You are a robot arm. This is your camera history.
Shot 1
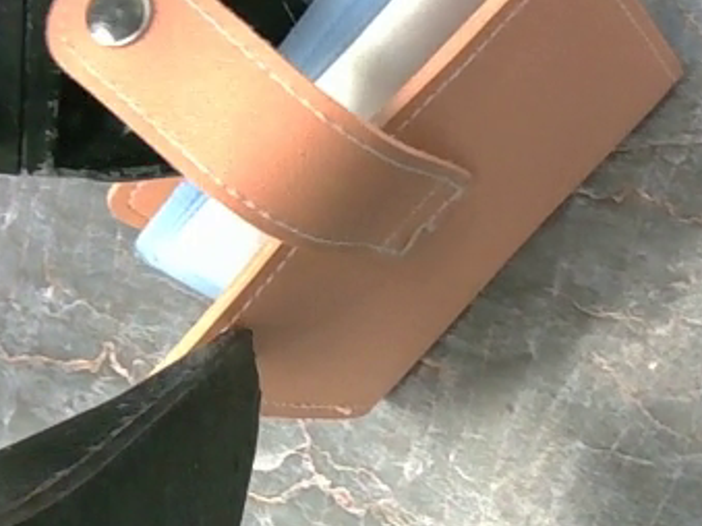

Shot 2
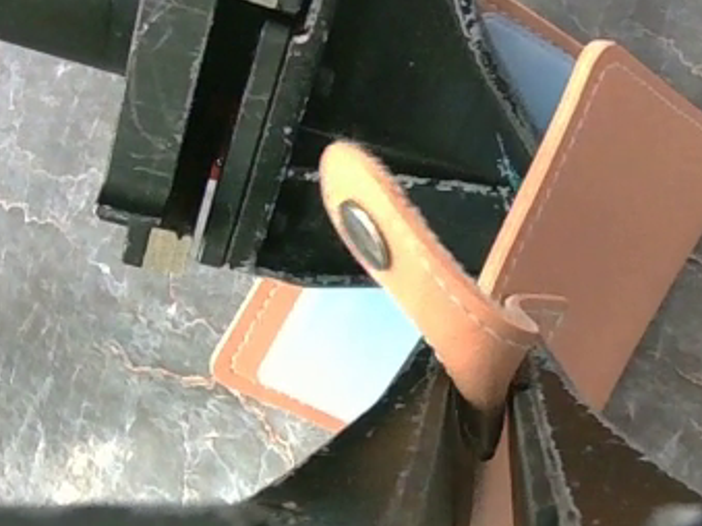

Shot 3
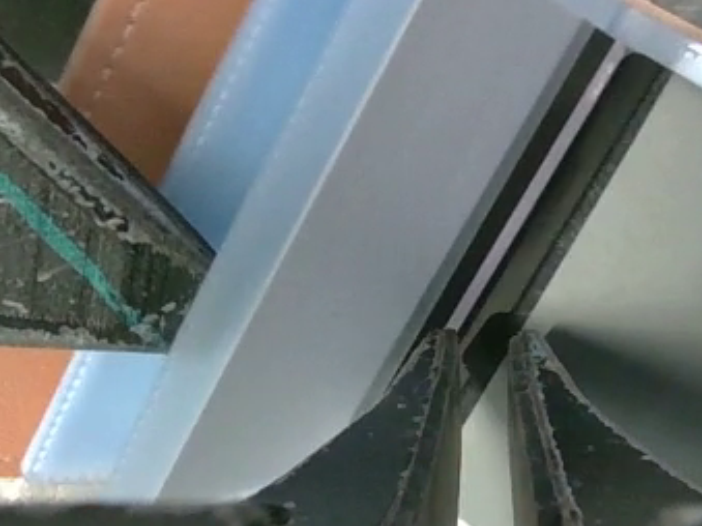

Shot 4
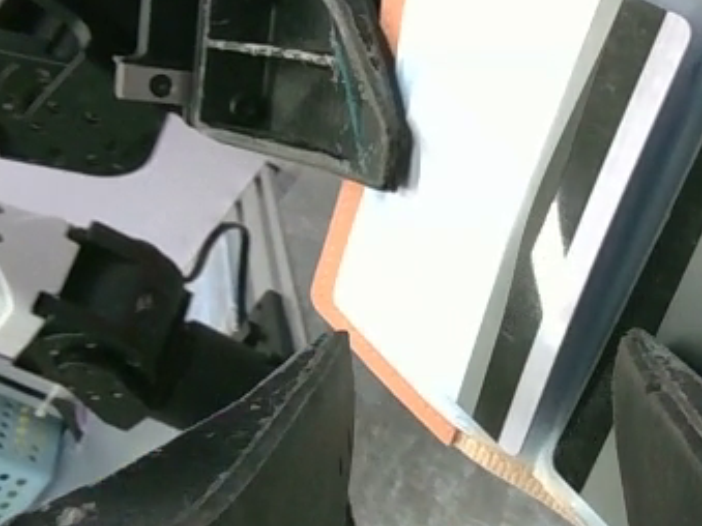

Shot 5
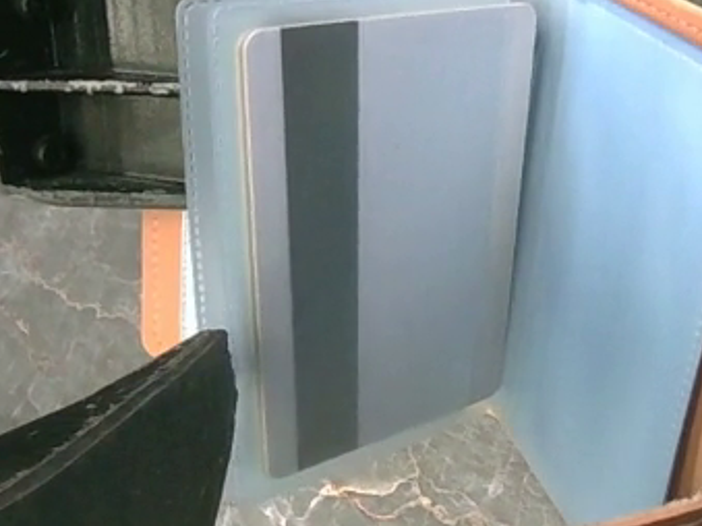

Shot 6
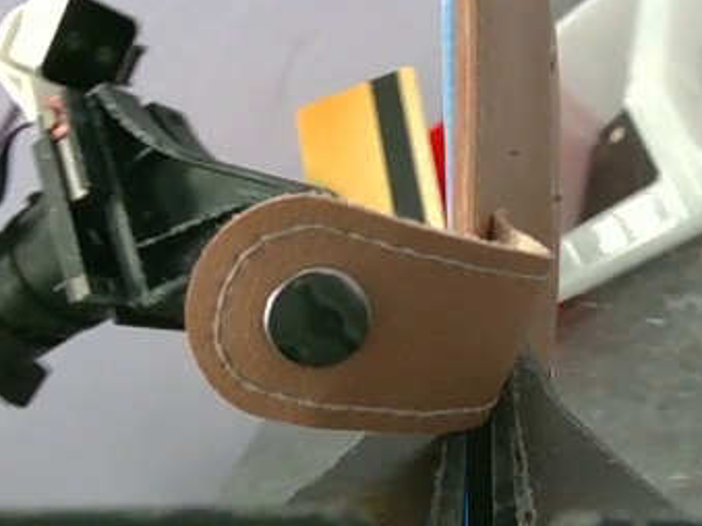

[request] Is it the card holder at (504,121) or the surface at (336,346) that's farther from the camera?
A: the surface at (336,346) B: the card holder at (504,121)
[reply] B
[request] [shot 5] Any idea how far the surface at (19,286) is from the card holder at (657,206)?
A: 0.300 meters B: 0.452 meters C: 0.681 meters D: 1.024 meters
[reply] B
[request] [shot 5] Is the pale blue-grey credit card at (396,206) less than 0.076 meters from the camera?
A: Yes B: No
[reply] B
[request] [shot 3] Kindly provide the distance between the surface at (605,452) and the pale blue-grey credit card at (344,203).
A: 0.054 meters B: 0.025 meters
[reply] A
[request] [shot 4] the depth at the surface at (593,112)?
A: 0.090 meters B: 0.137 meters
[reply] B
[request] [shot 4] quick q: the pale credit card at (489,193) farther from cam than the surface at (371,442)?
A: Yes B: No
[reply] B
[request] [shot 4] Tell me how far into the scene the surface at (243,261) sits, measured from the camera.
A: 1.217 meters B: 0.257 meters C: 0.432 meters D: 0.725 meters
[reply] D
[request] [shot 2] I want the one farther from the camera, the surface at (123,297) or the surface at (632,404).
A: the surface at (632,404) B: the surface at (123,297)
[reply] B
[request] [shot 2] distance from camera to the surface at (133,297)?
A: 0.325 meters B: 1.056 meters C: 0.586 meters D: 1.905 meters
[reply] A
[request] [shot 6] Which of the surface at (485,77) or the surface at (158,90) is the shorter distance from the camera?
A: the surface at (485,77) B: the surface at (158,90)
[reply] A
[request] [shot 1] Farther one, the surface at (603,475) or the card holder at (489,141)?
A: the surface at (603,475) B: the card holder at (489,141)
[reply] A
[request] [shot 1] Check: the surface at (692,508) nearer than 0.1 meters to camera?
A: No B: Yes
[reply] A
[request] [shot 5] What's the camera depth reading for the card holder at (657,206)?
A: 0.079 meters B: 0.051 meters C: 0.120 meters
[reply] C
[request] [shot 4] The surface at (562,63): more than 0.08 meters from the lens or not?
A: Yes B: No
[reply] A
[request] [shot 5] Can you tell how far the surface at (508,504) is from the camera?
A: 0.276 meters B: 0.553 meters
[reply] A
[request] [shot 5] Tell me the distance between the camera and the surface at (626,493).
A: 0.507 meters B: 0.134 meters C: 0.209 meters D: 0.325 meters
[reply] B
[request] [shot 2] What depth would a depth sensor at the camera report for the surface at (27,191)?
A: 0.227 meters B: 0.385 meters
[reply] B
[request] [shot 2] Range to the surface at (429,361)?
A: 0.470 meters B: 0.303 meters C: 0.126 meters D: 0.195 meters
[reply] C
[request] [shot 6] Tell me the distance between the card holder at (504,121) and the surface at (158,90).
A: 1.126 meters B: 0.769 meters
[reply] B
